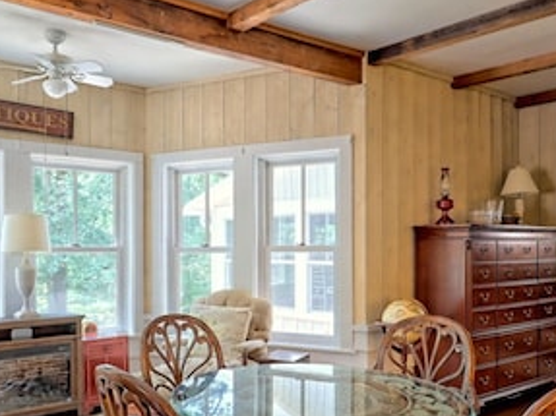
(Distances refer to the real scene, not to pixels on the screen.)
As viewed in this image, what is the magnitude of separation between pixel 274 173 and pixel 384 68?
46.6 inches

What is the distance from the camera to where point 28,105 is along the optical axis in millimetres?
4634

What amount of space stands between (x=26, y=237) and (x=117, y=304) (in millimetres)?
1368

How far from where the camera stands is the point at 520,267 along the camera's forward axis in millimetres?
4954

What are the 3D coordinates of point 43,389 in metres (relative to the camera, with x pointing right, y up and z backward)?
(-1.80, -1.39, -4.21)

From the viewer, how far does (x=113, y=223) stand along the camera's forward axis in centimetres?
523

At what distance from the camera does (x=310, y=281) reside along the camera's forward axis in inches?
186

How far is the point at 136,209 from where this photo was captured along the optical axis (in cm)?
523

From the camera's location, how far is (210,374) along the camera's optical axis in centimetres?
272

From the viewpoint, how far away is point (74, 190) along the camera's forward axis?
500 cm

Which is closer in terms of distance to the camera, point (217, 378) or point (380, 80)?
point (217, 378)

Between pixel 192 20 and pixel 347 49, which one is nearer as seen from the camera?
pixel 192 20

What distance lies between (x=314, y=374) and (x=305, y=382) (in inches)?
6.8

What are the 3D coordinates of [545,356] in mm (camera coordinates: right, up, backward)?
(2298, -1314, -5240)

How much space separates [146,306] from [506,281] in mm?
3068

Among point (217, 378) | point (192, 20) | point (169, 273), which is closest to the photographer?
point (217, 378)

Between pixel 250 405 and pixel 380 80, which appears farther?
pixel 380 80

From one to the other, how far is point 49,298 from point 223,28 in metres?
2.74

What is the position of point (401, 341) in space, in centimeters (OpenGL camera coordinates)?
(58, -65, -282)

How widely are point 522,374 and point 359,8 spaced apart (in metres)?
3.24

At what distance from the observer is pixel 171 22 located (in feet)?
11.2

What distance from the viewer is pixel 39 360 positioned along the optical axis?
4.20 metres

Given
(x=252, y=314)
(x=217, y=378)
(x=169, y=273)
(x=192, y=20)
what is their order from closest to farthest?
(x=217, y=378) → (x=192, y=20) → (x=252, y=314) → (x=169, y=273)
